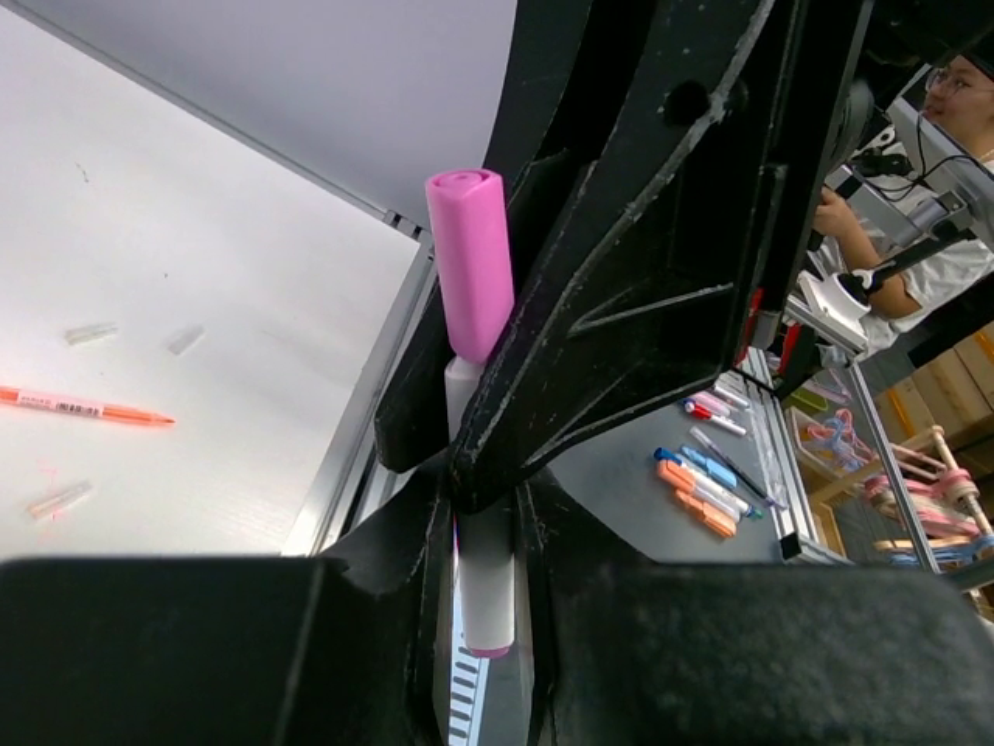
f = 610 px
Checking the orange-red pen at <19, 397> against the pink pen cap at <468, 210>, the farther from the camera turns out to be the orange-red pen.
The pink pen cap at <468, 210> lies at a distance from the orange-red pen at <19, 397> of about 44 cm.
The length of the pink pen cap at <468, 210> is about 3 cm.
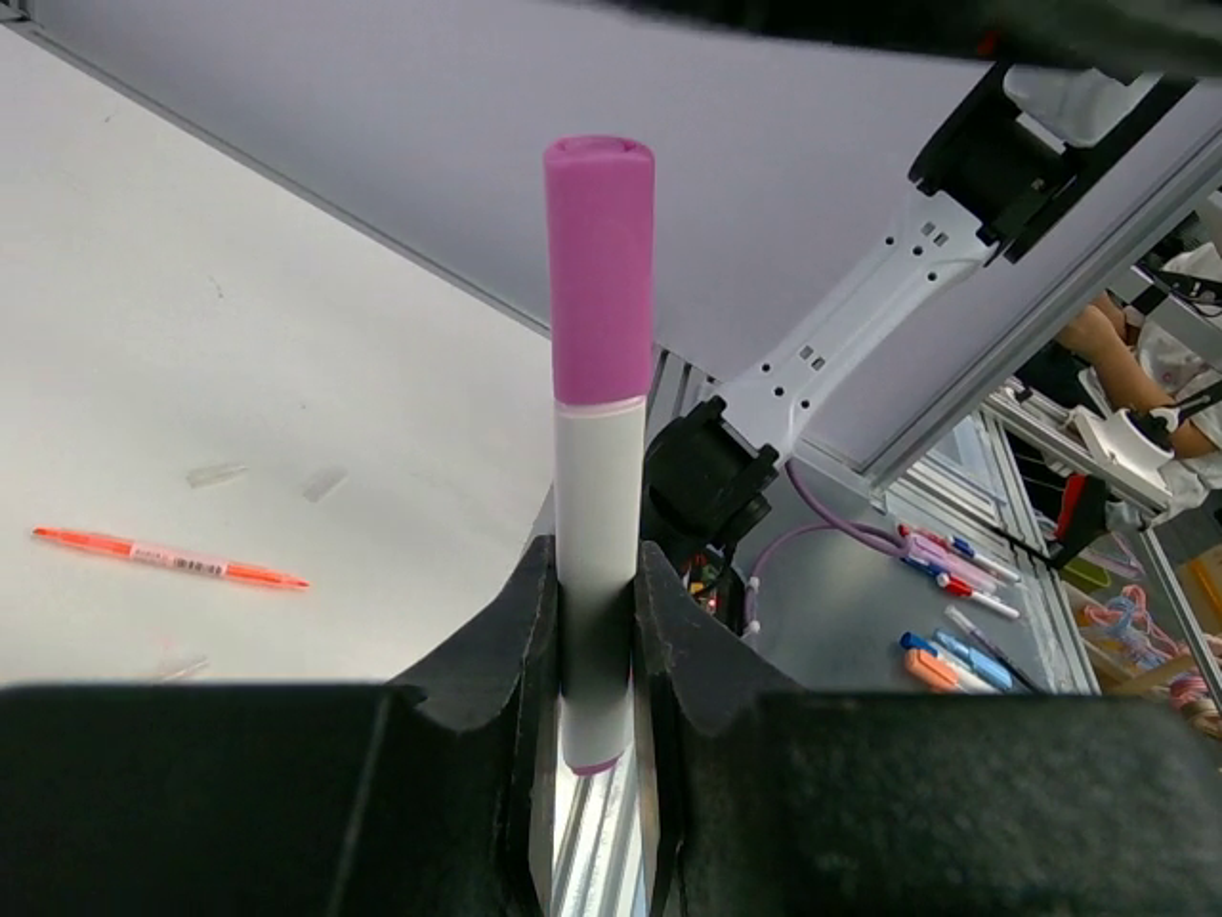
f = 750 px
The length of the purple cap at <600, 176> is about 3 cm.
